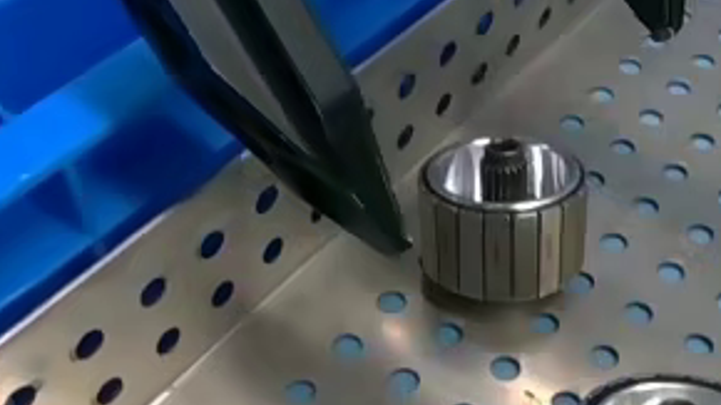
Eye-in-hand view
Would you say the roller at (503, 214) is wider than 0.089 metres?
Answer:
Nope
Estimate the camera's range to the roller at (503, 214).
Answer:
0.212 metres
